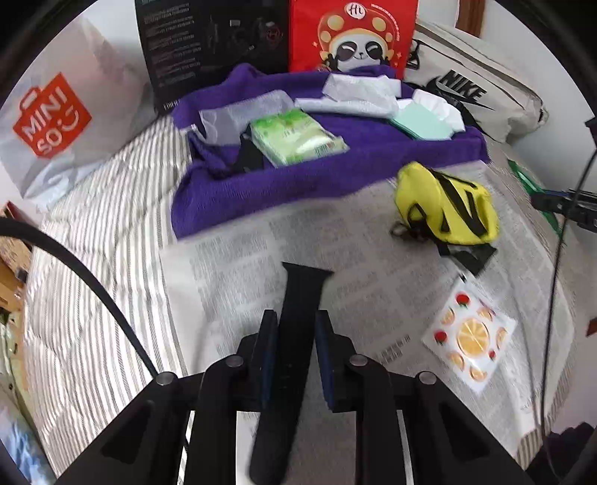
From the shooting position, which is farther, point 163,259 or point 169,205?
point 169,205

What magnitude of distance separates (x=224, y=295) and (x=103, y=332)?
0.102 meters

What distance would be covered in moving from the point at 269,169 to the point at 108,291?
14.9 centimetres

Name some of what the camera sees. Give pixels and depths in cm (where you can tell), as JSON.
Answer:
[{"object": "purple towel", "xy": [299, 179], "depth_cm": 14.2}, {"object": "fruit-print sachet", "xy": [470, 336], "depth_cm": 11.4}, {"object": "Miniso bag", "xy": [52, 116]}, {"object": "green tissue pack", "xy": [294, 138], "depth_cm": 15.8}, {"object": "black strap", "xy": [299, 299], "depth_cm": 13.0}, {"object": "yellow pouch", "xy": [448, 205], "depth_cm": 15.3}]

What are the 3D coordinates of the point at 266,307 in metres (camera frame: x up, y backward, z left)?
(-0.027, -0.126, 0.016)

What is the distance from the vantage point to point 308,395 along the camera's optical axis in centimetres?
10.4

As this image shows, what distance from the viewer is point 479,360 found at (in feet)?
0.344

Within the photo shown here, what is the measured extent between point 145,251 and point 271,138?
0.131 m

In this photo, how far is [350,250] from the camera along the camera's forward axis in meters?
0.147

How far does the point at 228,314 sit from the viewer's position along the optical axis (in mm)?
123

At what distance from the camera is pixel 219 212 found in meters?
0.137

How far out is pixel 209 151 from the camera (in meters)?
0.162

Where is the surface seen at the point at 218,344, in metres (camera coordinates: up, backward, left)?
(-0.047, -0.115, 0.042)

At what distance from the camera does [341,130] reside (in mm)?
214

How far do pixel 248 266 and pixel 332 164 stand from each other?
0.285 ft

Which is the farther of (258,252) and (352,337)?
(258,252)

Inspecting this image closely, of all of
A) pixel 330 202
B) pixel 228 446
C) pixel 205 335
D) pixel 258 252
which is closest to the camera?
pixel 228 446

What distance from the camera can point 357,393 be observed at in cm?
6.5
